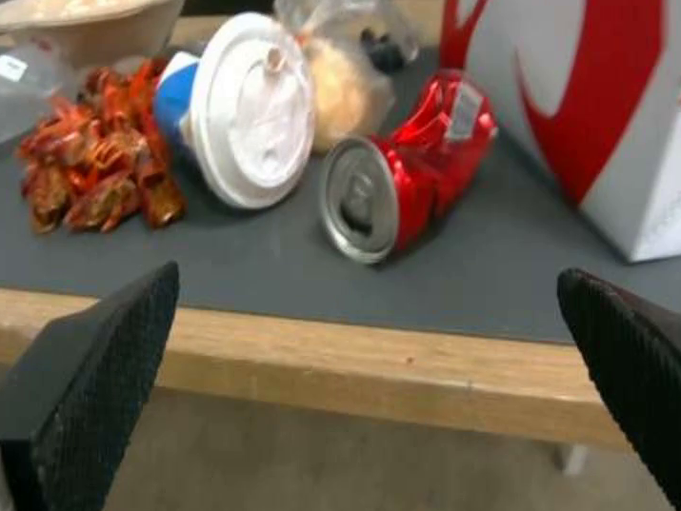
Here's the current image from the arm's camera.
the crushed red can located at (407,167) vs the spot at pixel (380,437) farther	spot at pixel (380,437)
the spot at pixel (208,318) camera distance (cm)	24.1
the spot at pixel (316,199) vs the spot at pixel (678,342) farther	spot at pixel (316,199)
